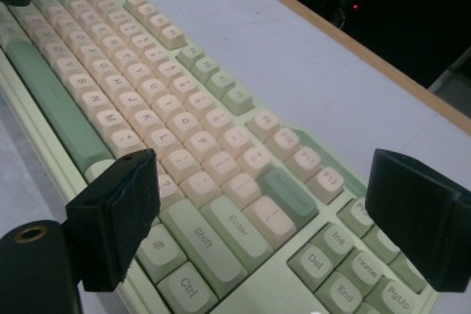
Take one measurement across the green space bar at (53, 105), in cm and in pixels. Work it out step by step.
True size ≈ 1.8 cm
Edge pixels: (44, 112), (70, 95)
Apparent size = √((70 - 44)² + (112 - 95)²) = 31 px
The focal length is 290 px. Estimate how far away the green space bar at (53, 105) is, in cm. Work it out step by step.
Depth = focal length × true size / apparent size = 290 × 1.8 / 31 = 16.8 cm
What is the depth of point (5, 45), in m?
0.19
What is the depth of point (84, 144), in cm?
15.4
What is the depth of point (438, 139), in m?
0.31
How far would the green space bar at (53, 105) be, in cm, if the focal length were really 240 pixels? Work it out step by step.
Depth = focal length × true size / apparent size = 240 × 1.8 / 31 = 13.9 cm
